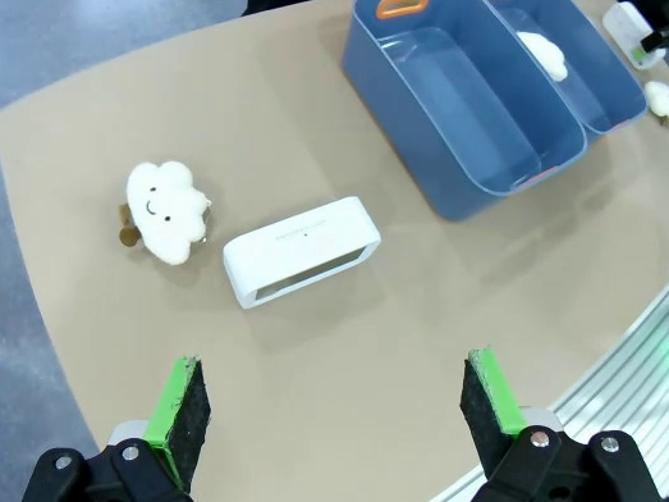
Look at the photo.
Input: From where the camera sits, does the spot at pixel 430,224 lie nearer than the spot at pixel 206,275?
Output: Nope
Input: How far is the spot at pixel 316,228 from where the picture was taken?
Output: About 40 centimetres.
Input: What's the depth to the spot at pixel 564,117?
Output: I'd estimate 50 centimetres.
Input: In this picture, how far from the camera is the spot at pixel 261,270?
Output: The depth is 37 centimetres.
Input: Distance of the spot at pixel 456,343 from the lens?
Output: About 47 centimetres from the camera.
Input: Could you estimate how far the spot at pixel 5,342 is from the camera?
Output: Looks like 115 centimetres.
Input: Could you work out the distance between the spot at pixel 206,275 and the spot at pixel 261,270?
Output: 9 centimetres
